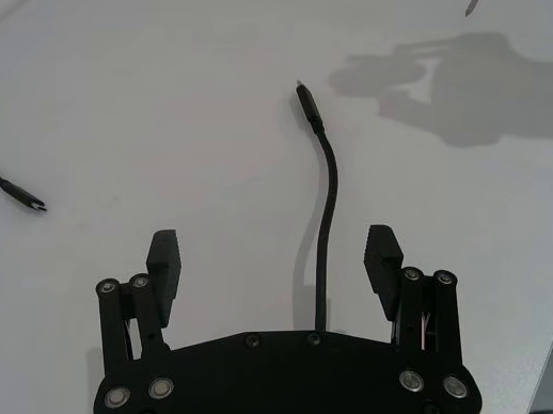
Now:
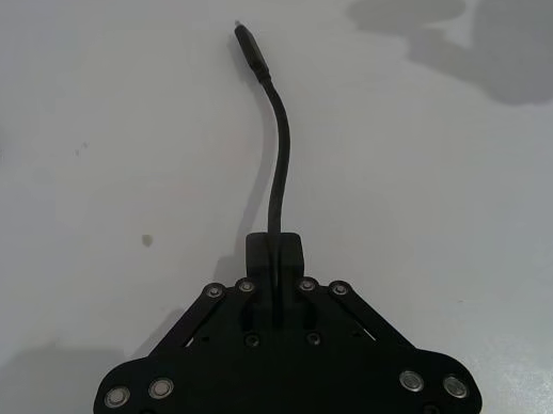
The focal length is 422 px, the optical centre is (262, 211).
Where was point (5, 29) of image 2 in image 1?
[53, 112]
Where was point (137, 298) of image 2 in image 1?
hidden
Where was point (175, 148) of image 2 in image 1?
[188, 198]
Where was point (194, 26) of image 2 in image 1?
[202, 100]
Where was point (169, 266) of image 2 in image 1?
[184, 291]
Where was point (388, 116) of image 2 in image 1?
[361, 164]
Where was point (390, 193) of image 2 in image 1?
[364, 226]
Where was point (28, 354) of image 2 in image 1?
[73, 364]
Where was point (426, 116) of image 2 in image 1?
[394, 162]
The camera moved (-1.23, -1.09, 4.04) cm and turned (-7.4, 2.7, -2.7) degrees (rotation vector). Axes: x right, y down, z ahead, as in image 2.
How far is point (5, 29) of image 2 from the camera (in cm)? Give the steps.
In image 1: (53, 112)
Lens distortion: small
Corrected for the turn = (53, 112) rotated by (7.4, -2.7, 2.7) degrees = (25, 38)
Shift in x = 25 − 5 = 20 px
Pixels from centre = 25 − 262 = -237 px
Depth = (focal length × move right − pixels from centre × move ahead) ÷ shift = (422 × (-1.23) − (-237) × 4.04) ÷ 20 = (-519.06 − (-957.48)) ÷ 20 = 438.42 ÷ 20 = 21.9 cm
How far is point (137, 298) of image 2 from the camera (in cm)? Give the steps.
In image 1: hidden, so can't triangulate
Estimated depth ≈ 15.7 cm
